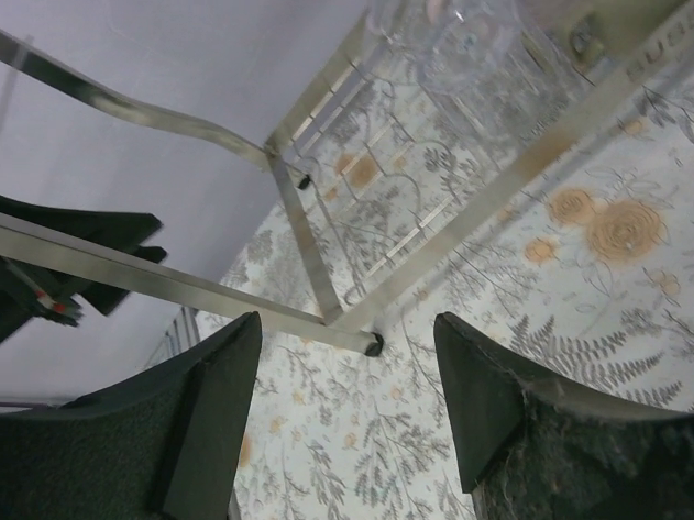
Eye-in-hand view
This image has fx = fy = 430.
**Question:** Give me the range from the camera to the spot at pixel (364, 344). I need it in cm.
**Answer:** About 39.4 cm

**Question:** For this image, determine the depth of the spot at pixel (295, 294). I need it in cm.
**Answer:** About 51.8 cm

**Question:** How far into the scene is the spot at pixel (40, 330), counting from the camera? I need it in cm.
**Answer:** About 64.6 cm

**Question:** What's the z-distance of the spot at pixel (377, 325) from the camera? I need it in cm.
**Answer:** About 41.3 cm

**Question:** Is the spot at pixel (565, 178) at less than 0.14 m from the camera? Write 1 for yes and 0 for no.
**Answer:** 0

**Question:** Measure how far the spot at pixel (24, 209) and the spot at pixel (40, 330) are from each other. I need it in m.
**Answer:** About 0.473 m

